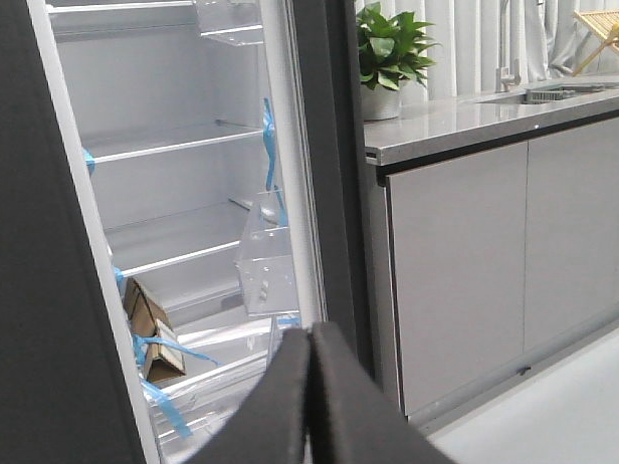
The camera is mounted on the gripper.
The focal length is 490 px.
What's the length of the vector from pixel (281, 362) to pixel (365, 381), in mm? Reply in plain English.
Straight line: 17 mm.
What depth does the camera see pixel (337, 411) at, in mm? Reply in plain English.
The depth is 78 mm.
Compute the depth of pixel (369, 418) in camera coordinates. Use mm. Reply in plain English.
I'd estimate 75 mm.
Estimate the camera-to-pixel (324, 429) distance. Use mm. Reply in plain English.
The camera is 79 mm from pixel (324, 429).
